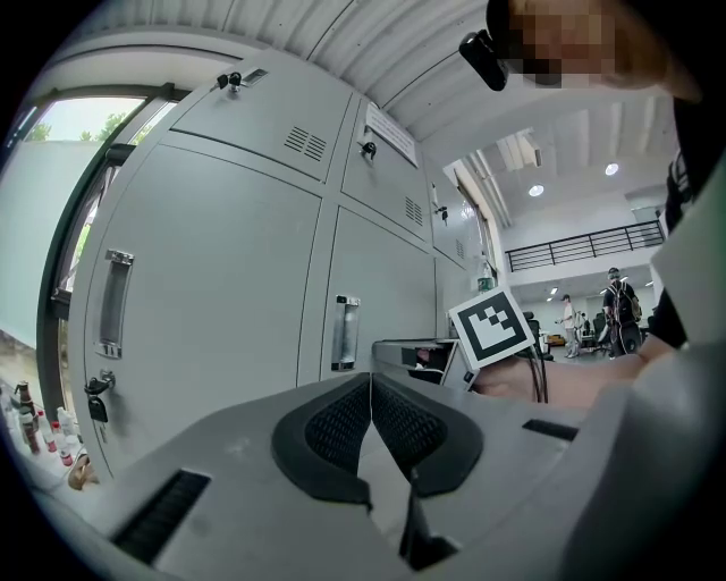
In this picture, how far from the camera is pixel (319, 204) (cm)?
approx. 23.6 cm
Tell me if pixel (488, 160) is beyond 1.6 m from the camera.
yep
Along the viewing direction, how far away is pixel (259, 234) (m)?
approx. 0.180 m
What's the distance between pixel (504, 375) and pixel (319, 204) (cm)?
approx. 32.5 cm
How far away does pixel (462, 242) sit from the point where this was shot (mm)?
approx. 604 mm
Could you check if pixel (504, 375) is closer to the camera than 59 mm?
nope
